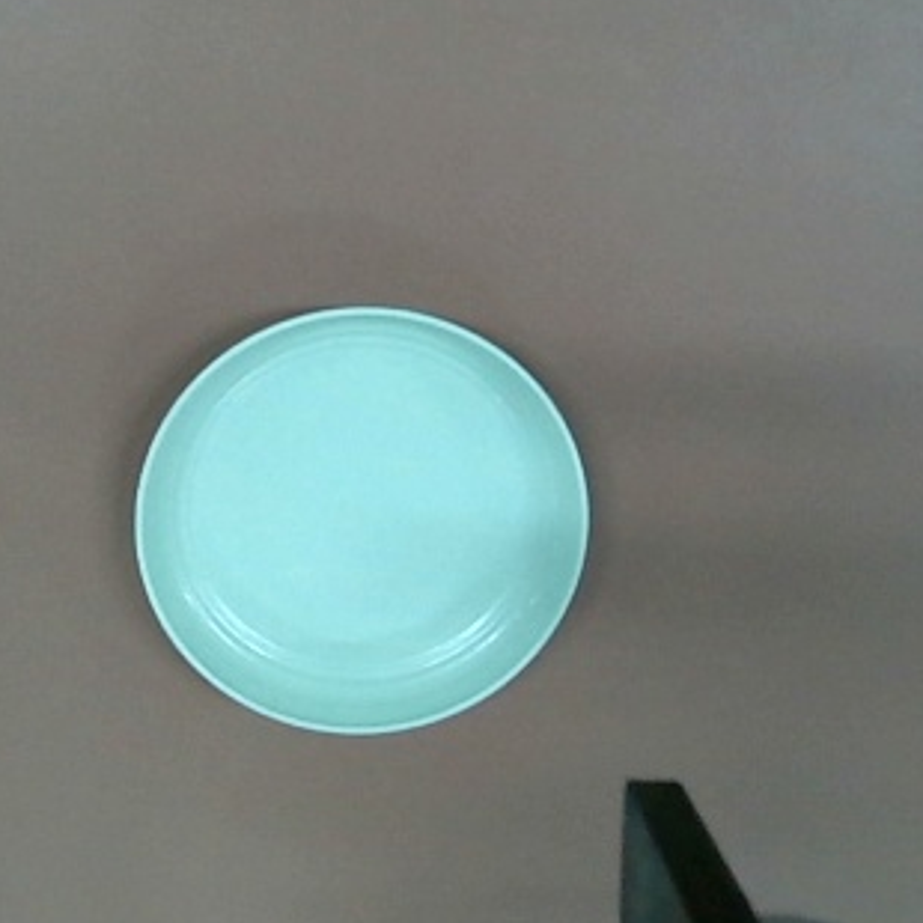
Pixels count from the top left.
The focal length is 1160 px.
estimated depth of the blue plate	52 centimetres
the blue plate width, estimated	20 centimetres
